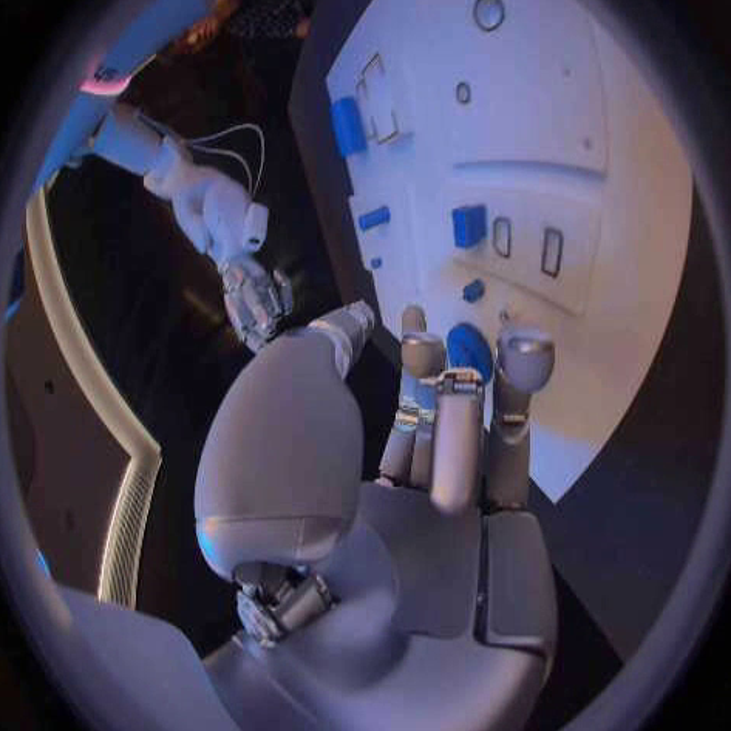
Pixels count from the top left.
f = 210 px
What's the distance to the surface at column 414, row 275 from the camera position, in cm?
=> 25.5 centimetres
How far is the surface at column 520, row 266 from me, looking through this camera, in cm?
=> 11.4 centimetres
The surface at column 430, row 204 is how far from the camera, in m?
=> 0.173 metres
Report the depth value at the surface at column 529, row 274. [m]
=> 0.110 metres
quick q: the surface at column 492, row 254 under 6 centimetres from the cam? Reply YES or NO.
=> NO
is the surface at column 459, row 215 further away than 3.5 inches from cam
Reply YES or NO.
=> YES
